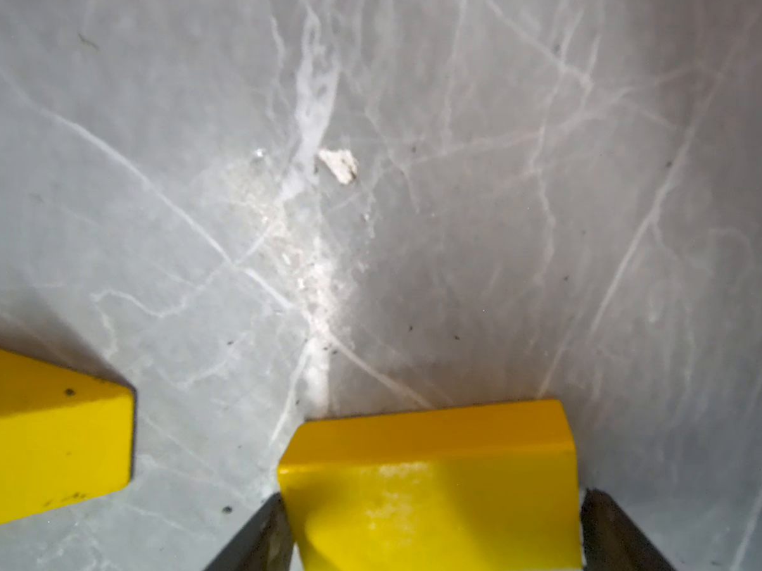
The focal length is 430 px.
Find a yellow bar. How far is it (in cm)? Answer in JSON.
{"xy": [446, 492], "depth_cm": 8.5}
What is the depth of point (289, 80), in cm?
8.0
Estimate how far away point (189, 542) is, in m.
0.12
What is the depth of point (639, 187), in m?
0.08
